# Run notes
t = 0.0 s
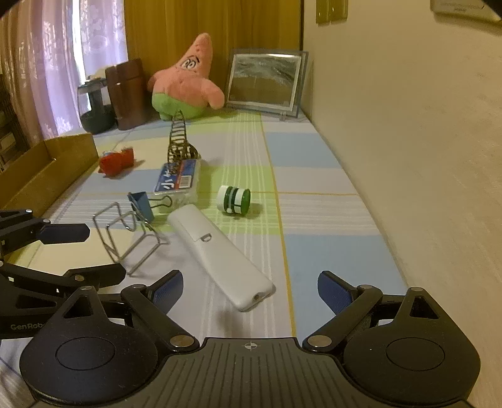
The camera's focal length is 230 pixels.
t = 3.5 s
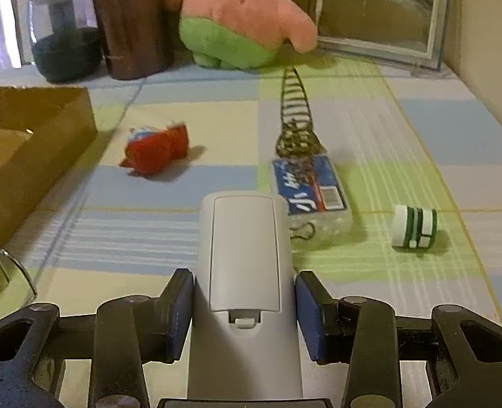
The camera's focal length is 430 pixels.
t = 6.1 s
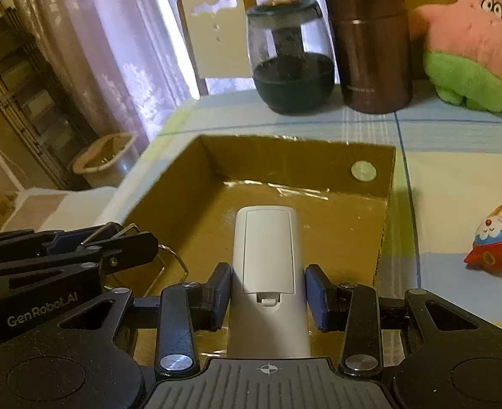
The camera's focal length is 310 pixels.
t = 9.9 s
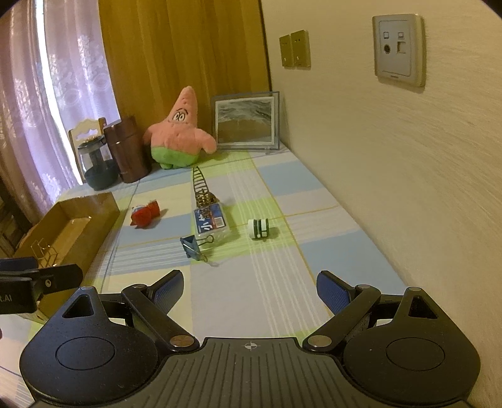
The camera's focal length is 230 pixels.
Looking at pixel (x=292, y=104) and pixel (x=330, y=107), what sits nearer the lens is pixel (x=330, y=107).
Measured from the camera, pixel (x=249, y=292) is 12 inches away.
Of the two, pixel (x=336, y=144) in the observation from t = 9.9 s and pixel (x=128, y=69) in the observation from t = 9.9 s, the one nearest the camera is pixel (x=336, y=144) in the observation from t = 9.9 s.
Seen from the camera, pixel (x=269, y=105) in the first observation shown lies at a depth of 21 inches.
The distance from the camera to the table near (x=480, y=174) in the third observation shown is 11 inches.
